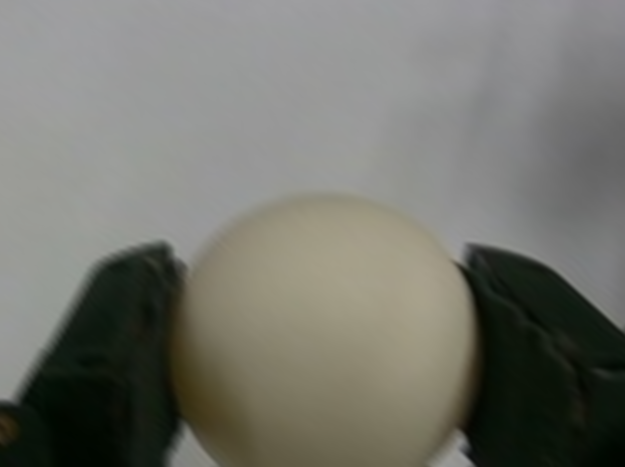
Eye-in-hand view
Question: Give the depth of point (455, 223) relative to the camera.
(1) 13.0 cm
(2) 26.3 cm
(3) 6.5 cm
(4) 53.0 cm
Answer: (2)

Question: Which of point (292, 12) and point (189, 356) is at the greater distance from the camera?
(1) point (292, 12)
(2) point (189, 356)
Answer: (1)

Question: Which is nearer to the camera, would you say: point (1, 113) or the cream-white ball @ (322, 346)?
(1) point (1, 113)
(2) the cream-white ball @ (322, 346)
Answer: (2)

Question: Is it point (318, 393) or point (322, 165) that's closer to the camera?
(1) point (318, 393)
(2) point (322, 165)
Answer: (1)

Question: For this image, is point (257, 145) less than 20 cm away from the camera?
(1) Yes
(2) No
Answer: (2)

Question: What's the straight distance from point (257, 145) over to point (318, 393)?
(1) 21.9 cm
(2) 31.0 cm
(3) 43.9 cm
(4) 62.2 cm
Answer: (1)

